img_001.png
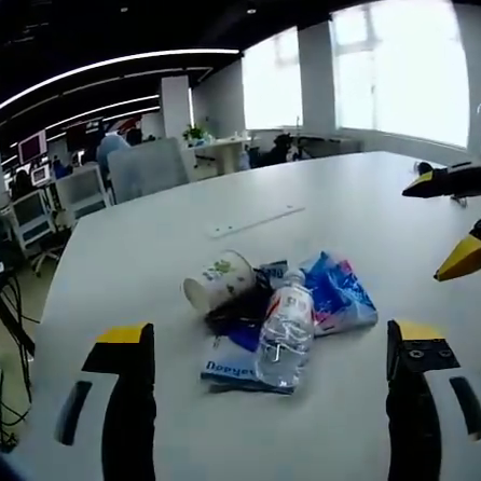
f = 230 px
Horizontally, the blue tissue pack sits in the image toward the right.
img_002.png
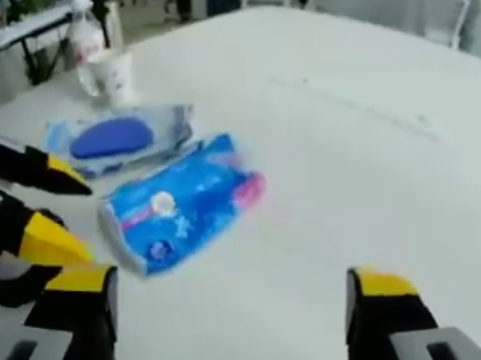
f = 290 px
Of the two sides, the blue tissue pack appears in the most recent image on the left.
